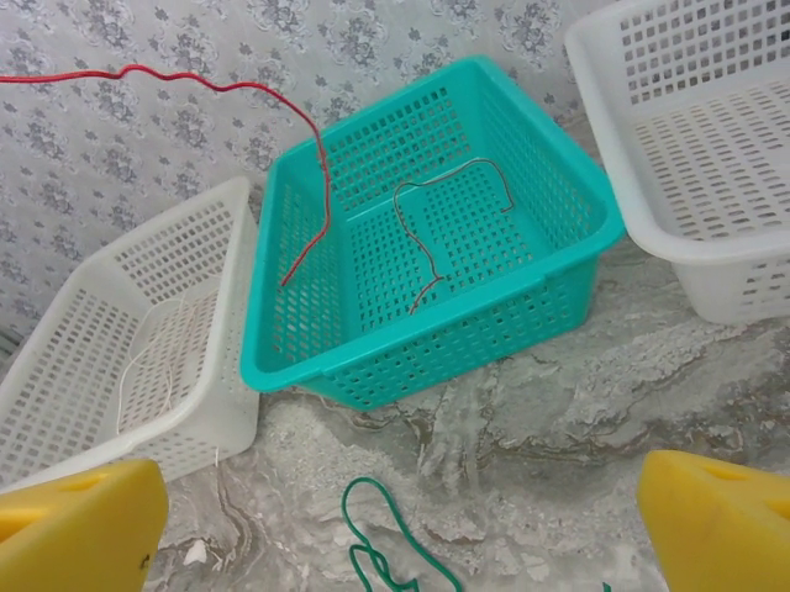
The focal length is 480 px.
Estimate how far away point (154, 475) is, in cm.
9.2
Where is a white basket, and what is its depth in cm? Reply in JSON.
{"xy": [684, 79], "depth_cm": 45.7}
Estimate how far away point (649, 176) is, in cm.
41.3
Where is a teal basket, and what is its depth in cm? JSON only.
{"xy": [336, 333], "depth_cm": 43.2}
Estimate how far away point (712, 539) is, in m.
0.07
